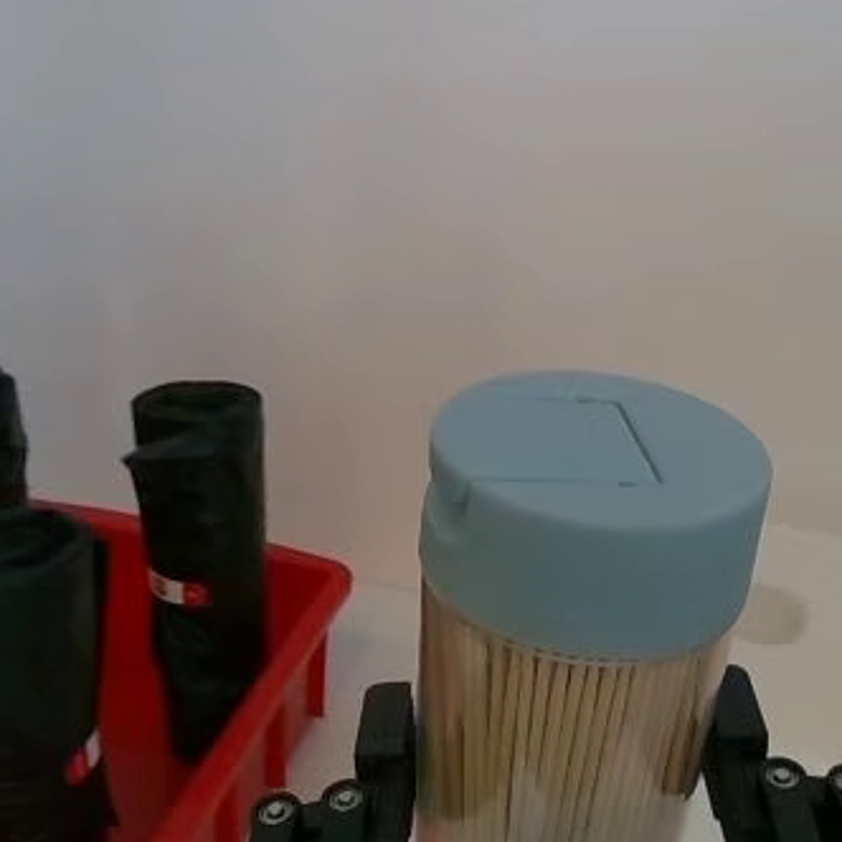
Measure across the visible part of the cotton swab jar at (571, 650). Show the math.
Physical size ≈ 4.0 cm
Opposite edges: (422, 634), (722, 667)
Size in the image = √((722 - 422)² + (667 - 634)²) = 302 px
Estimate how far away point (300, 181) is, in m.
0.485
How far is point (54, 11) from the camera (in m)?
0.476
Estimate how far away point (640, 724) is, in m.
0.126
